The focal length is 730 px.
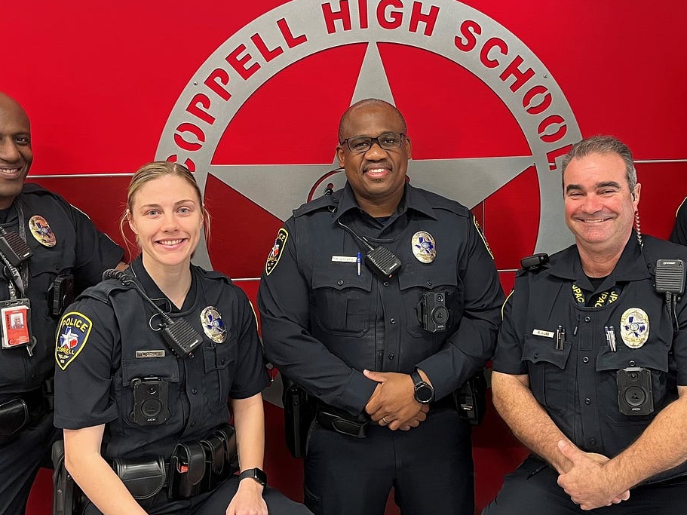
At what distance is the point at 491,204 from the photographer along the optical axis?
296cm

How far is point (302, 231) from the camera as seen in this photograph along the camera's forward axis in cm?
259

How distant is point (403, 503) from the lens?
2.55 metres

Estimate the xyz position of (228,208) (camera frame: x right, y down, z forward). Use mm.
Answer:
(-456, -194, 2931)

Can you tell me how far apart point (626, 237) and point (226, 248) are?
5.03ft

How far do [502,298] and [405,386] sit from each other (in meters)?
0.51

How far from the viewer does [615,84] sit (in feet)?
9.48

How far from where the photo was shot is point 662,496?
215 cm

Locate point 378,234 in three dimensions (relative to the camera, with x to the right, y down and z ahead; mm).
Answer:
(125, -80, 2598)

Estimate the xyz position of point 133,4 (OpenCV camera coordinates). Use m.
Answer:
(-0.78, -0.95, 2.80)

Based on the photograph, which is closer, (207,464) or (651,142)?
(207,464)

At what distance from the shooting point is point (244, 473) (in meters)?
2.25

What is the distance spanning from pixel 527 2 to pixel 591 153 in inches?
34.7

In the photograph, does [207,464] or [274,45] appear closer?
[207,464]

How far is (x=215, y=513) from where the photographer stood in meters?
2.18

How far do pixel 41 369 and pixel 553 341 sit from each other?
1687mm

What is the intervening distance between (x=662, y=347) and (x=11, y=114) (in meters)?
2.21

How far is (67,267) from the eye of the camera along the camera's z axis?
2595mm

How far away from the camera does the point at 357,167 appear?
8.29ft

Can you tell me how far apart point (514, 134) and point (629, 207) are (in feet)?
2.57

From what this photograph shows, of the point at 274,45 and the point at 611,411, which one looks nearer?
the point at 611,411
